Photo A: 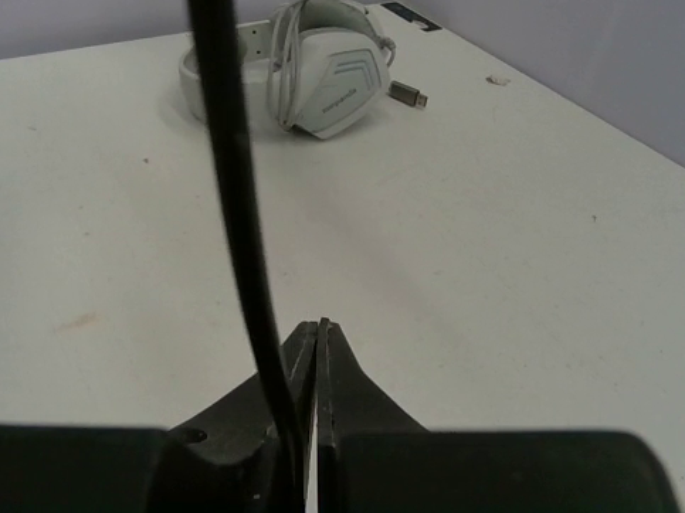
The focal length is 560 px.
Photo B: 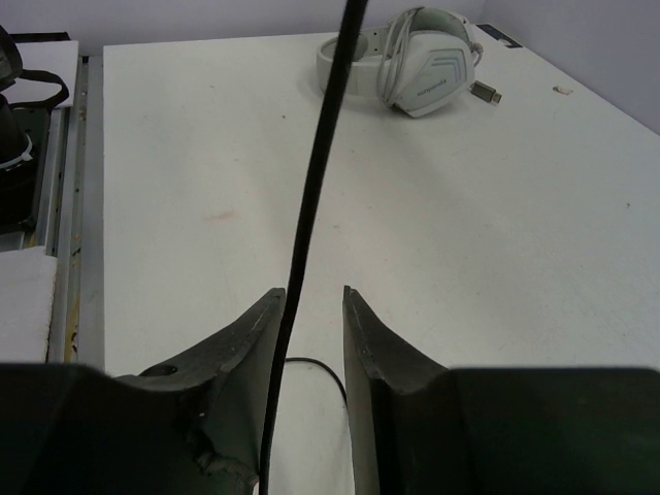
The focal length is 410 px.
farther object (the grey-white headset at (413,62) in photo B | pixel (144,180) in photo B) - The grey-white headset at (413,62) in photo B
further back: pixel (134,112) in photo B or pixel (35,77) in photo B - Pixel (134,112) in photo B
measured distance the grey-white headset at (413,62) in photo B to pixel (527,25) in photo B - 40.0 centimetres
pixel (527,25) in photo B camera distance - 71.3 centimetres
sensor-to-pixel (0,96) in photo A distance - 55.2 centimetres
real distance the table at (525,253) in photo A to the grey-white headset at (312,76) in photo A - 24.1 centimetres
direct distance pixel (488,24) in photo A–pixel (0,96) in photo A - 58.9 centimetres
